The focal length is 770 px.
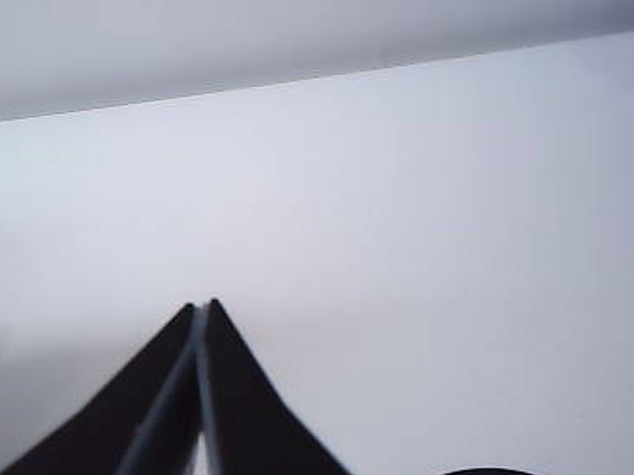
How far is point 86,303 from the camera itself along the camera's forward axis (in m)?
0.340

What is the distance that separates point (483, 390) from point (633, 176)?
0.532ft

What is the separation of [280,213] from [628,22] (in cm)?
34.6

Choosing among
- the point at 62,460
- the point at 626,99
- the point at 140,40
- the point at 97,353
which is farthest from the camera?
the point at 140,40

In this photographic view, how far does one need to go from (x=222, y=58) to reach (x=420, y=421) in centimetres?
37.6

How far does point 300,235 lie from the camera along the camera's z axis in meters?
0.368

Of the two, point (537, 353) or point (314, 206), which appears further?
point (314, 206)

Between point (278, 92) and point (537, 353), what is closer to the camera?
point (537, 353)

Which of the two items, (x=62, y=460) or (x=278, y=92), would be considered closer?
(x=62, y=460)

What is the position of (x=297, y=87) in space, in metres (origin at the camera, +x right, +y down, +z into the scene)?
(-0.013, -0.103, 0.528)

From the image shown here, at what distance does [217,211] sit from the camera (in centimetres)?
39.5

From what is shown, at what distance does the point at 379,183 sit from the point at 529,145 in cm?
8.3

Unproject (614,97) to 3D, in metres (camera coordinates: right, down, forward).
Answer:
(0.167, -0.079, 0.452)

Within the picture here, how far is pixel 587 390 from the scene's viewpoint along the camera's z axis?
0.883 feet

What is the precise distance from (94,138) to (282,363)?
0.268 m

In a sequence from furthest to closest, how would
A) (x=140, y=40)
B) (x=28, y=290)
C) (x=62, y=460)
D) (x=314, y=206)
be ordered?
1. (x=140, y=40)
2. (x=314, y=206)
3. (x=28, y=290)
4. (x=62, y=460)

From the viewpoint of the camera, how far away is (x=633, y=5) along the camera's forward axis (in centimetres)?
57.9

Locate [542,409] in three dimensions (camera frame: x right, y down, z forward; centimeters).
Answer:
(7.2, 5.5, 26.4)

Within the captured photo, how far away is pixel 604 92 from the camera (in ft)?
1.510

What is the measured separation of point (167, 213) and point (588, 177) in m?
0.208

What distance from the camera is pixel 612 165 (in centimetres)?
38.9

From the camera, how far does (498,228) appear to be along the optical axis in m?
0.355

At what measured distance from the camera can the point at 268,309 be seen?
0.323 meters
